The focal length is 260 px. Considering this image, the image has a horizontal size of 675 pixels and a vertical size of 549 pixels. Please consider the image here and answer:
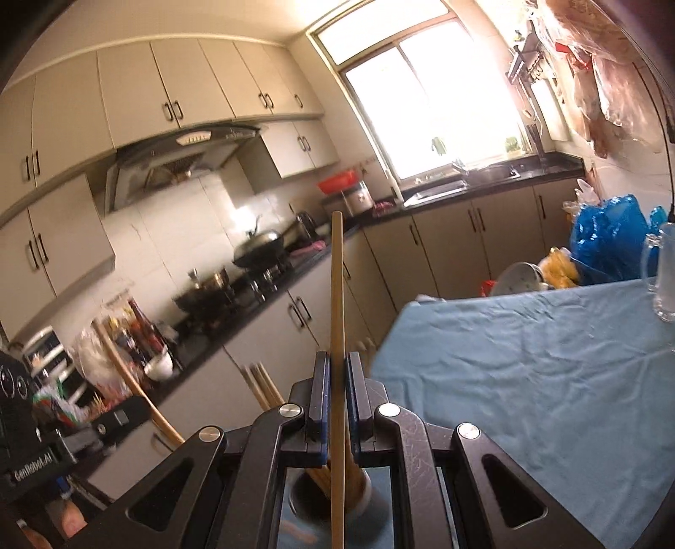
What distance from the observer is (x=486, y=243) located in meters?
1.24

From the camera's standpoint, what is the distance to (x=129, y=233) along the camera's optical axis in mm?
1031

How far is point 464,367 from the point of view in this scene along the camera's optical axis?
37.3 centimetres

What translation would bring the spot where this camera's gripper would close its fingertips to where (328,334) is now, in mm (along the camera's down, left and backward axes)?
(180, 21, -1179)

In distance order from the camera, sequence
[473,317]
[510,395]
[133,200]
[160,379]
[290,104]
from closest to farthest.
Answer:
[510,395]
[473,317]
[160,379]
[133,200]
[290,104]

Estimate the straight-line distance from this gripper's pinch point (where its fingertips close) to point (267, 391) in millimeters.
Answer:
140

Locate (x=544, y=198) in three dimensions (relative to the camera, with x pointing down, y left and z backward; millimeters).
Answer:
(-471, -1063, -917)

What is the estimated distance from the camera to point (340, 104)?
1698 mm

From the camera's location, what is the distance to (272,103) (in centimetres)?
136.9

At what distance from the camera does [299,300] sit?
1184 millimetres

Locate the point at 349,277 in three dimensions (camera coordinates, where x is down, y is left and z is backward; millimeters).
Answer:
(-84, -93, -1480)

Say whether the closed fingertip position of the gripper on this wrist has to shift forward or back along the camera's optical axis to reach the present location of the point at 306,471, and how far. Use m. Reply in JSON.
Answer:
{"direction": "forward", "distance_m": 0.093}

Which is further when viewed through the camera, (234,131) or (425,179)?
(425,179)

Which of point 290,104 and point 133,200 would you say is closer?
point 133,200

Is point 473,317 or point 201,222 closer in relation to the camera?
point 473,317

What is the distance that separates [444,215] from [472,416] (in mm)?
1251

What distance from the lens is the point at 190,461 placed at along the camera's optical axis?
0.172 feet

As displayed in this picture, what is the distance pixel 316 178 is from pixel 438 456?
90.71 inches

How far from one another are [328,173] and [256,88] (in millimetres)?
1012

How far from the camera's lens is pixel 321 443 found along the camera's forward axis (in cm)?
6.9

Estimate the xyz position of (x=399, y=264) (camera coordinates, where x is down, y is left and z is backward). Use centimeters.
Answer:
(-17.5, -43.4, -163.9)

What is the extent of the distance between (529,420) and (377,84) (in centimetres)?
223.0

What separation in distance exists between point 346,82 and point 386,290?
1755 millimetres

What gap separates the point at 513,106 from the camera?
104.9 centimetres

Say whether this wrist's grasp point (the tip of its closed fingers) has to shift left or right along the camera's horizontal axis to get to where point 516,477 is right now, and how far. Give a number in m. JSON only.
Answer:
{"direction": "right", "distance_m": 0.047}

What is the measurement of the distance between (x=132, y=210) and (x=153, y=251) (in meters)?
0.27

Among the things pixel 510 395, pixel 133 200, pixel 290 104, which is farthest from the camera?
pixel 290 104
